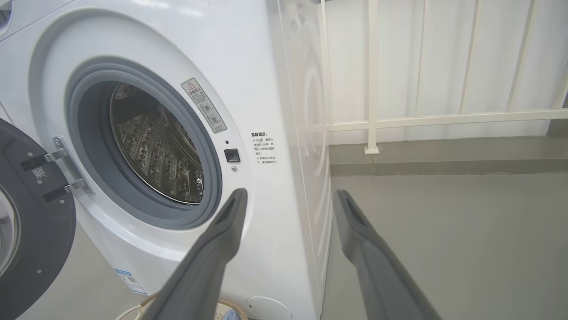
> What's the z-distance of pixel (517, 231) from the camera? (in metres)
The camera is 0.656 m from pixel (517, 231).
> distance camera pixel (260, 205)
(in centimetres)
About 35.4 cm.
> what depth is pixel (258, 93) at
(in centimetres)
26.8 cm from the camera.
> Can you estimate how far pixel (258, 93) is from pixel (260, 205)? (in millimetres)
approx 171 mm
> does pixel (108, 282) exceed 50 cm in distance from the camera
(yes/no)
yes
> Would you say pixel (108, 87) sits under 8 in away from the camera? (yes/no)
no
